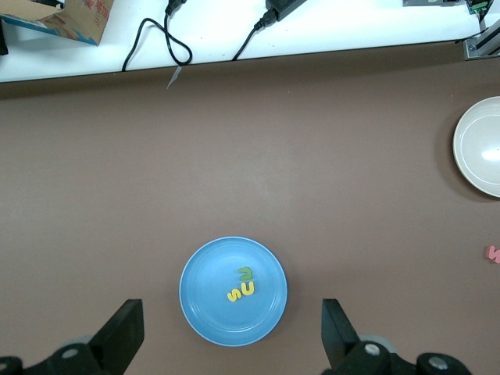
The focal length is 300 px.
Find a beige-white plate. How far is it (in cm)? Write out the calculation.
Location: (476, 140)
Edges: (476, 103), (476, 187)
Size in pixels = 187 - 103 = 84 px
Physical size ≈ 16.6 cm
Depth = focal length × physical size / size in pixels = 300 × 16.6 / 84 = 59.3 cm
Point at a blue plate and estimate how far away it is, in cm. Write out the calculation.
Location: (233, 280)
Edges: (233, 237), (233, 346)
Size in pixels = 346 - 237 = 109 px
Physical size ≈ 19.9 cm
Depth = focal length × physical size / size in pixels = 300 × 19.9 / 109 = 54.8 cm
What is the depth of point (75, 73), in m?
0.635
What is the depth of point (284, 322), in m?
0.571
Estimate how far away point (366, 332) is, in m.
0.565
